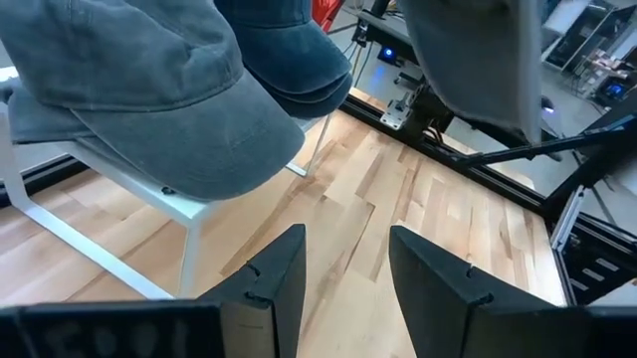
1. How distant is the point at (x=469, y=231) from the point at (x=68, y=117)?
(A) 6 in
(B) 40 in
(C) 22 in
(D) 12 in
C
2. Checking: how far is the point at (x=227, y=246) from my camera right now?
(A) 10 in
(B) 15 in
B
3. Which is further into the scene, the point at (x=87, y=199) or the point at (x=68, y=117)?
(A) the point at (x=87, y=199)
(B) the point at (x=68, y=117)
A
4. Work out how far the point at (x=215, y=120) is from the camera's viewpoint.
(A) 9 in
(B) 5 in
A
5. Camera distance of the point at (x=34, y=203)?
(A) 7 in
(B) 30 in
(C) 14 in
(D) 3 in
C
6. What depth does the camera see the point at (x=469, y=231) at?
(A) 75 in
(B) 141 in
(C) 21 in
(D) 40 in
C
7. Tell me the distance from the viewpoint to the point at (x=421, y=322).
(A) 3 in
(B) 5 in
A
